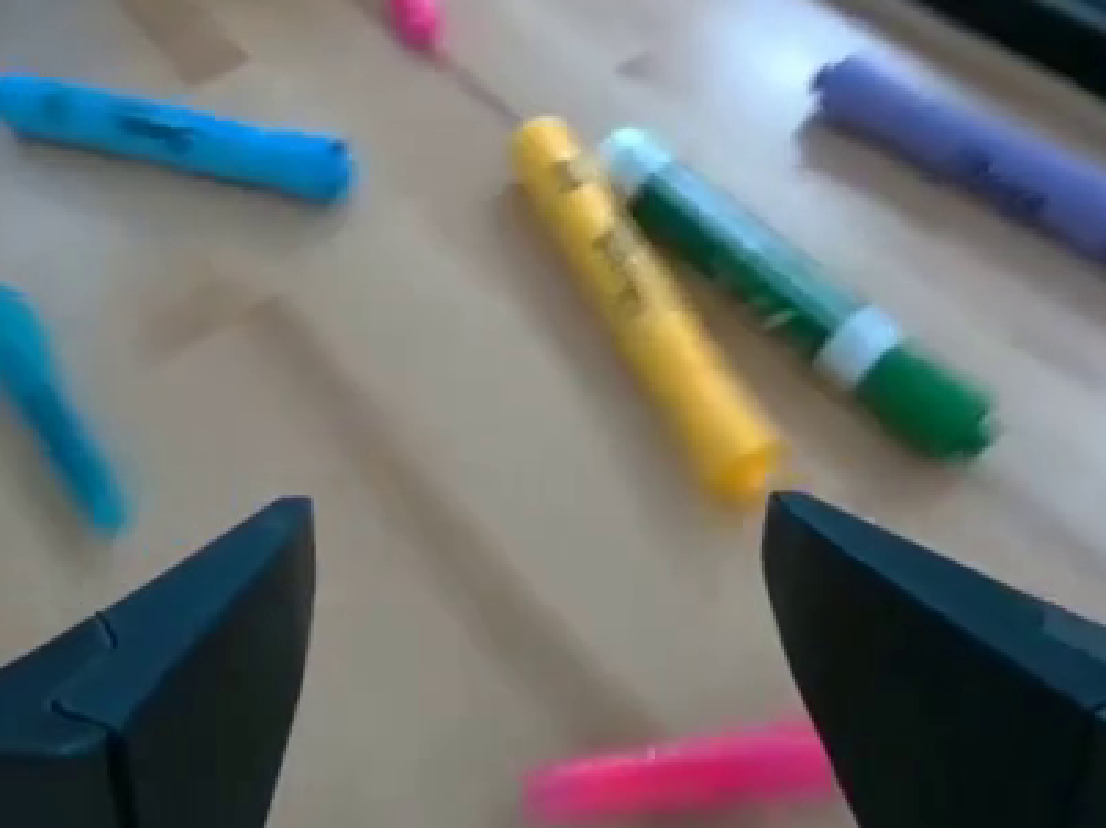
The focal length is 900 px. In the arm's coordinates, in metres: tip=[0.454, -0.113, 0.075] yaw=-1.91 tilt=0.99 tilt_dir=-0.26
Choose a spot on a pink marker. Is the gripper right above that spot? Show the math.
Pink marker: at (678, 774)
Going straight down, the gripper lands at: (576, 731)
Gap right in the picture ≈ 0.019 m
Gap up in the picture ≈ -0.010 m
Picture right, in the arm's axes = (cos(yaw), sin(yaw)) = (cos(-1.91), sin(-1.91)) = (-0.333, -0.943)
Picture up, in the arm's axes = (-sin(yaw), cos(yaw)) = (0.943, -0.333)
Move = gap right × picture right + gap up × picture up = 0.019 × (-0.333, -0.943) + (-0.010) × (0.943, -0.333) = (-0.016, -0.015) m
New position = tip + move = (0.454, -0.113) + (-0.016, -0.015) = (0.438, -0.128) m
Length of the move = √((-0.016)² + (-0.015)²) = 0.022 m
Lined up (within 0.02 m)? 0.022 ≥ 0.02, so no
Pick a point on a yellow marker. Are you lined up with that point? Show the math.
Yellow marker: at (642, 314)
Going straight down, the gripper lands at: (576, 731)
Gap right in the picture ≈ 0.022 m
Gap up in the picture ≈ 0.090 m
Picture right, in the arm's axes = (cos(yaw), sin(yaw)) = (cos(-1.91), sin(-1.91)) = (-0.333, -0.943)
Picture up, in the arm's axes = (-sin(yaw), cos(yaw)) = (0.943, -0.333)
Move = gap right × picture right + gap up × picture up = 0.022 × (-0.333, -0.943) + 0.090 × (0.943, -0.333) = (0.078, -0.051) m
New position = tip + move = (0.454, -0.113) + (0.078, -0.051) = (0.532, -0.164) m
Length of the move = √(0.078² + (-0.051)²) = 0.093 m
Lined up (within 0.02 m)? 0.093 ≥ 0.02, so no
